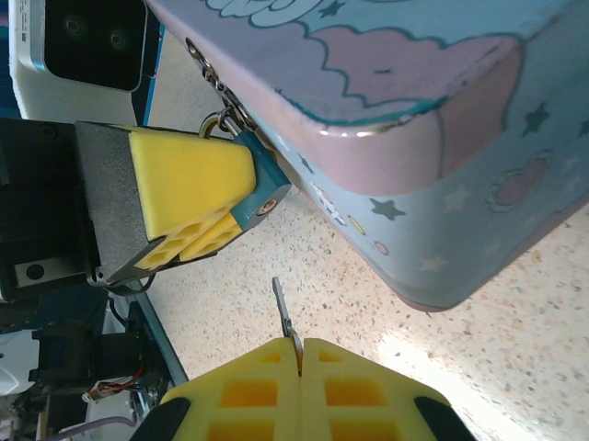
- closer to camera (the spot at (444, 371) vs the spot at (268, 303)): the spot at (444, 371)
- the spot at (60, 203) depth from viewpoint: 0.140 m
- depth reading for the spot at (448, 316): 0.174 m
